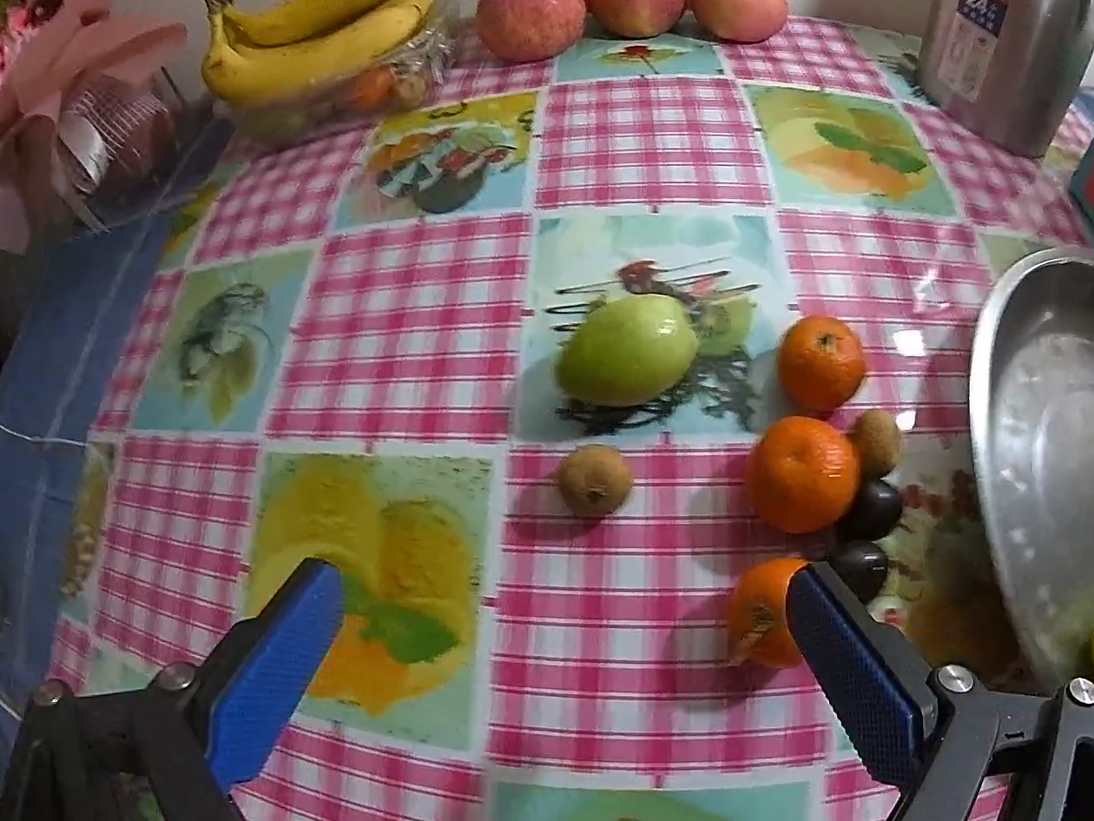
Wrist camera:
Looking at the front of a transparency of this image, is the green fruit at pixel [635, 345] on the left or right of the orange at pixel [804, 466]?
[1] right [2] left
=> 2
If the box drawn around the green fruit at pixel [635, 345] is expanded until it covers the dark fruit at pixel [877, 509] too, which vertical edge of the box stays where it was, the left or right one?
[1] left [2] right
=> 1
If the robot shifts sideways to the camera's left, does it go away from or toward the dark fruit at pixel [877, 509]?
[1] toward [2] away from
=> 2
